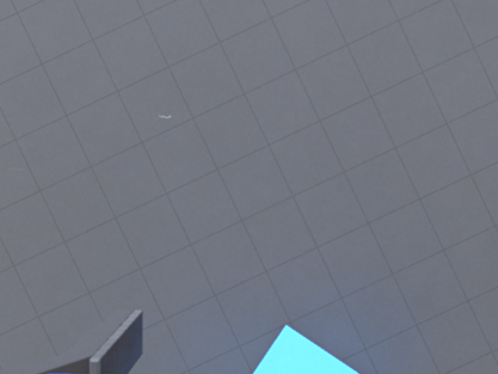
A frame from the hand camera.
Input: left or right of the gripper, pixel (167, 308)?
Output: left
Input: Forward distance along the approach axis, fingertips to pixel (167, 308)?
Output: ~2.9 centimetres
